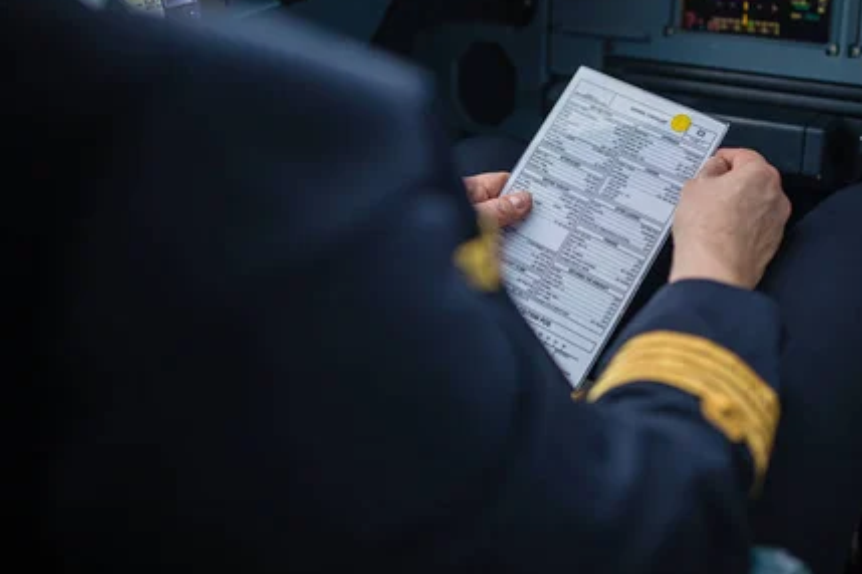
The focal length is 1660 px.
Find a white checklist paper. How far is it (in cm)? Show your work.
Pixel: (599, 211)
Edge pixels: (547, 348), (643, 91)
Apparent size = √((643 − 547)² + (348 − 91)²) = 274 px
Physical size ≈ 20.6 cm
Distance from the camera = focal length × physical size / apparent size = 1660 × 20.6 / 274 = 124.8 cm
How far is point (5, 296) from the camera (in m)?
0.757
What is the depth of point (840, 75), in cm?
164.6
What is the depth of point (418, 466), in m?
0.804
